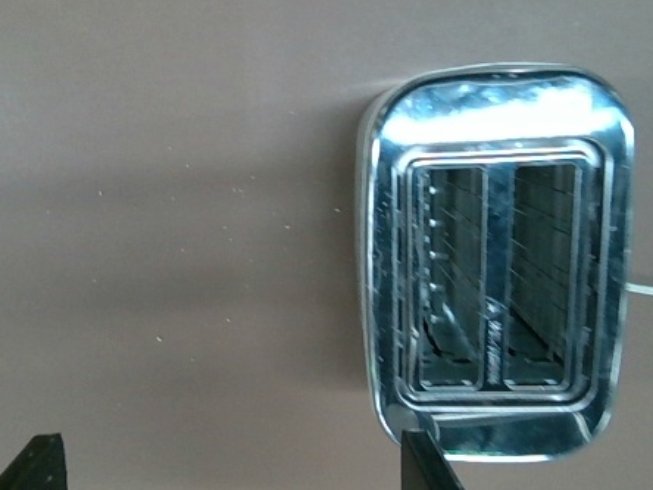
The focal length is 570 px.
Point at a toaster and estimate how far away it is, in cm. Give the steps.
Location: (496, 278)
Endpoints: (401, 87), (598, 432)
Size in the image = sqrt((598 - 401)**2 + (432 - 87)**2) = 397 px
Real size ~ 24.9 cm
Distance = focal length * real size / size in the image = 570 * 24.9 / 397 = 35.8 cm
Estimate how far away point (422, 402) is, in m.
0.363
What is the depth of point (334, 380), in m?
0.559
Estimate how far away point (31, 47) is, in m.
0.525
